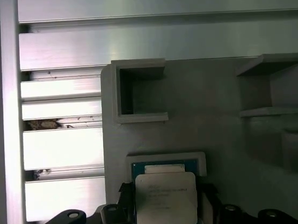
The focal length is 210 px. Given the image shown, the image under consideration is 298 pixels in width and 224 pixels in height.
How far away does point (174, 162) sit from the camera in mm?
152

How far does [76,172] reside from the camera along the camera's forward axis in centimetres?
17.1

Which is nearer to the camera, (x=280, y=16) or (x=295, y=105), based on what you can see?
(x=295, y=105)

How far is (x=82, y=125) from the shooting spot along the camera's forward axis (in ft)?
0.571

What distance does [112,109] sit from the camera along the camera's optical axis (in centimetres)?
16.7

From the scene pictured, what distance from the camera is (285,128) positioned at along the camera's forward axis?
16.7 cm

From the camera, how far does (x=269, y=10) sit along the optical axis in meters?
0.177

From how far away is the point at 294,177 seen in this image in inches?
6.54

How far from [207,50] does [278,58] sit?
0.057 m

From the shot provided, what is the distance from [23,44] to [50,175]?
0.355 ft

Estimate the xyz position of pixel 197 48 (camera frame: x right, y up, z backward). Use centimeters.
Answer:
(4.0, 5.3, -17.4)

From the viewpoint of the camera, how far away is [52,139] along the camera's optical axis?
0.171 meters

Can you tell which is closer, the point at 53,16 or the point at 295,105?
the point at 295,105

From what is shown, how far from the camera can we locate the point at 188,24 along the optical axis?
0.576ft

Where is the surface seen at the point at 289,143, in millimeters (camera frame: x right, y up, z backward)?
(110, -25, -162)

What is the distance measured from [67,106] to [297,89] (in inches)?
6.63

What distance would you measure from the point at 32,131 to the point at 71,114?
0.033 meters

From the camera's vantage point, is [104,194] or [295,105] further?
[104,194]

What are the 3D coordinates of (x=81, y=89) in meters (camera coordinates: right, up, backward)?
(-0.054, 0.018, -0.174)

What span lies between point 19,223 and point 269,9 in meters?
0.270

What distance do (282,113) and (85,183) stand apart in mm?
150
